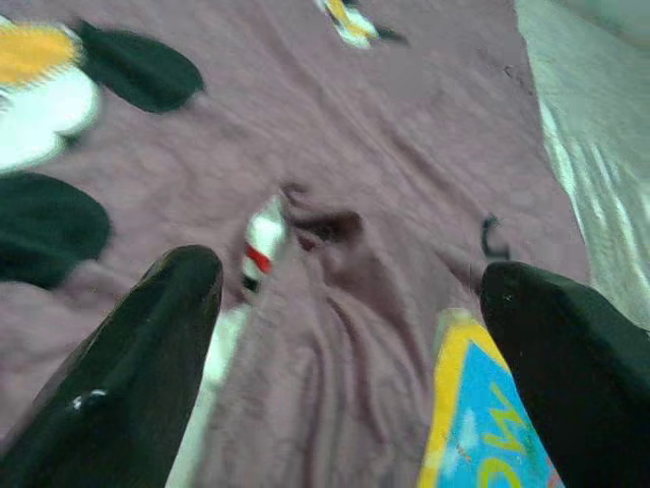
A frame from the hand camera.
Could you estimate how far pixel column 350, row 293 is from the camera, in inches?
7.6 in

Estimate, in the real 3D scene, the distance from pixel column 539, row 185 to pixel column 510, row 245. Answer in inches.
4.1 in

Which is nearer to the camera, would you say: pixel column 510, row 245 or pixel column 587, row 234?
Pixel column 510, row 245

Tell me: pixel column 80, row 100 or pixel column 186, row 411, which is nearer the camera?
Pixel column 186, row 411

I'm wondering how far pixel column 350, row 293 is from pixel column 80, row 100. Answer in inches.
8.6 in

distance camera pixel column 539, row 185
Answer in inches.
14.9 in

Tell me if pixel column 277, row 354 is nearer to the camera than 10 in.
Yes

